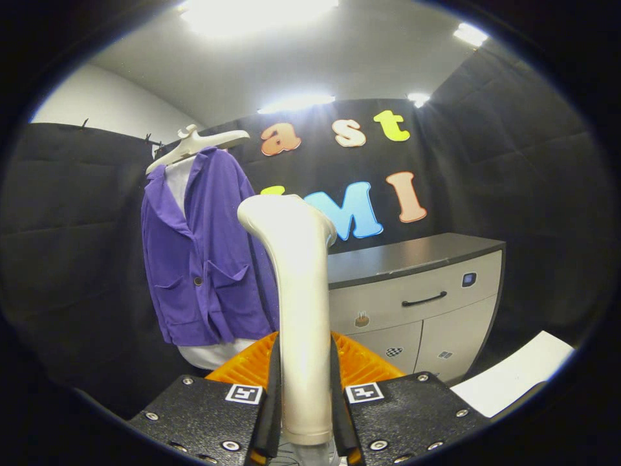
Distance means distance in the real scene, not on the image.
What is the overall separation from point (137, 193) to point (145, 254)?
74.7 cm

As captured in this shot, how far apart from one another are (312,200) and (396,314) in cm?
75.6

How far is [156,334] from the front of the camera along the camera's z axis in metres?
0.756

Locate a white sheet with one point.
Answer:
(513, 376)

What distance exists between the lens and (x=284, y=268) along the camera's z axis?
0.461 feet

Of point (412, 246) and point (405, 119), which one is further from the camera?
point (405, 119)

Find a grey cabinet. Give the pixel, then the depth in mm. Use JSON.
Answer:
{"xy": [419, 291], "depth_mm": 402}

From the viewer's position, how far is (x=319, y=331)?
111mm

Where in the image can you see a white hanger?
(193, 143)

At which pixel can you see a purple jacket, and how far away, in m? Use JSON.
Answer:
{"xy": [203, 258], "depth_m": 0.448}

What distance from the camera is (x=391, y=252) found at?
0.603m

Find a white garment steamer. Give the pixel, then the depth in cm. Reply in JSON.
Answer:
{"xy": [297, 270], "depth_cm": 13.7}

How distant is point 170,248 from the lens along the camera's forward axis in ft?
1.544

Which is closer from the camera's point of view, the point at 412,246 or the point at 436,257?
the point at 436,257

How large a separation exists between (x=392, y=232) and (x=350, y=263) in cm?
49.5

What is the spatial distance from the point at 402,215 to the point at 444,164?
394 millimetres

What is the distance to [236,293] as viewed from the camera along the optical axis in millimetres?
450

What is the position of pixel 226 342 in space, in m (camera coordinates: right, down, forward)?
(-0.196, 0.290, 0.404)

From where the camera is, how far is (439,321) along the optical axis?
0.395 metres

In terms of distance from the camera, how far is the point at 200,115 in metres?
2.209

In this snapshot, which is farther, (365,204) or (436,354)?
(365,204)

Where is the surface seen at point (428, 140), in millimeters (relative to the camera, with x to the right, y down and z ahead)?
(653, -593, 935)
